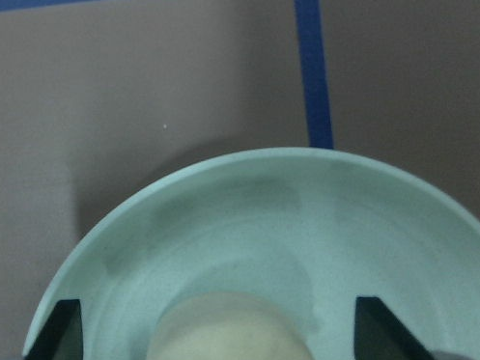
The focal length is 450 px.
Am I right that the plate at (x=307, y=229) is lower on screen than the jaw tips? Nope
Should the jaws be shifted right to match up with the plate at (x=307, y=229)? Yep
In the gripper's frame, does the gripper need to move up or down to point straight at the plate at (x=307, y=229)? Up
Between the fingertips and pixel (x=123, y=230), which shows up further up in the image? Pixel (x=123, y=230)
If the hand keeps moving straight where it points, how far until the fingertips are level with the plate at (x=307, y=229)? 2.6 centimetres
